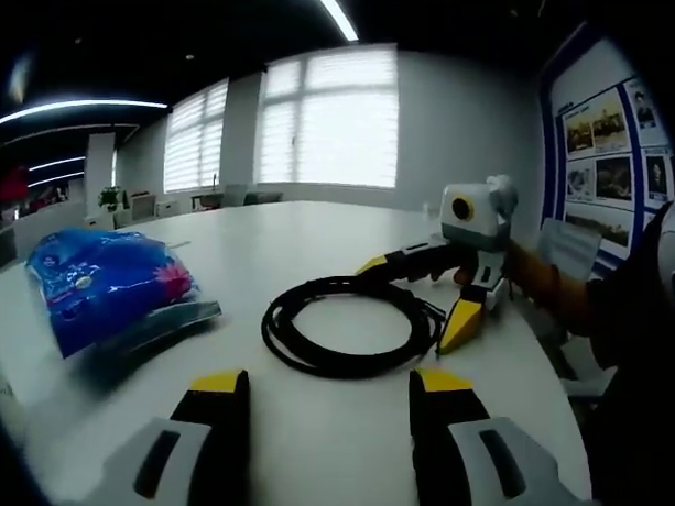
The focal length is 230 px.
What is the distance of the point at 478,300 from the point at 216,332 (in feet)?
0.697

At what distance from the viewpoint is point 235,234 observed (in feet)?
1.631

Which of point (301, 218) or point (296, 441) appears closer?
point (296, 441)

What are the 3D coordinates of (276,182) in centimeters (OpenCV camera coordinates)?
(-72.4, -85.9, 265.5)

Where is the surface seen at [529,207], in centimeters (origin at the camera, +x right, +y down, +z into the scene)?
(187.4, -47.8, 167.7)

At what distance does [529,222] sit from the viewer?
67.14 inches

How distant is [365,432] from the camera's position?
8.7 centimetres

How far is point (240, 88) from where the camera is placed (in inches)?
99.44

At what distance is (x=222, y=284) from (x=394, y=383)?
0.683 ft

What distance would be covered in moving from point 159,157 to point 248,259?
5085 millimetres

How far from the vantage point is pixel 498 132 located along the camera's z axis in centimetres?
163.4

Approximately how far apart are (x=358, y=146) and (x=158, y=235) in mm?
2142

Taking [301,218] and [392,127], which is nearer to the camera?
[301,218]

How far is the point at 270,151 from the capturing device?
2.602 meters

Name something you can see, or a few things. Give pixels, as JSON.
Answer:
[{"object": "large white desk", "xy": [318, 238]}, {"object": "coiled black cable", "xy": [350, 321]}, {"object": "blue plastic bag", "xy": [107, 283]}]

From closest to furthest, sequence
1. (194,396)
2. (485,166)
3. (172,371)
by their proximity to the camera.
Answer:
(194,396)
(172,371)
(485,166)

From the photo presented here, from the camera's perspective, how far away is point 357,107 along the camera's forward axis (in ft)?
6.917

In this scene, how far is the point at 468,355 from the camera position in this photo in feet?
0.469
